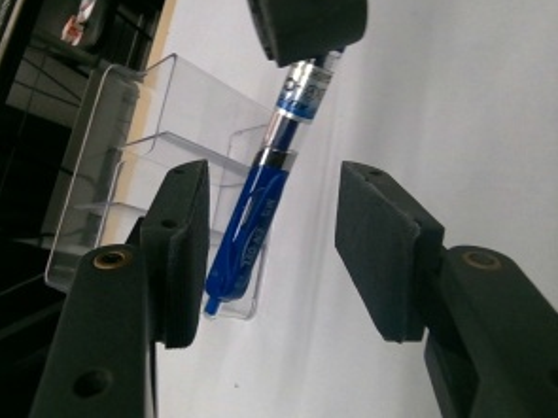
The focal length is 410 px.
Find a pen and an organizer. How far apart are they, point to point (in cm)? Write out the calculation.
Pen: pixel (311, 72), depth ≈ 10.9 cm
Organizer: pixel (171, 120), depth ≈ 20.5 cm
Gap in the image plane ≈ 5.5 cm
Depth gap = 20.5 - 10.9 = 9.6 cm
Straight-line distance = sqrt(gap in the image plane^2 + depth gap^2) = sqrt(5.5^2 + 9.6^2) = 11.1 cm
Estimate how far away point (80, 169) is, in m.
0.233
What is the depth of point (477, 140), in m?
0.171
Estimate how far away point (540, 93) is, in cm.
15.9
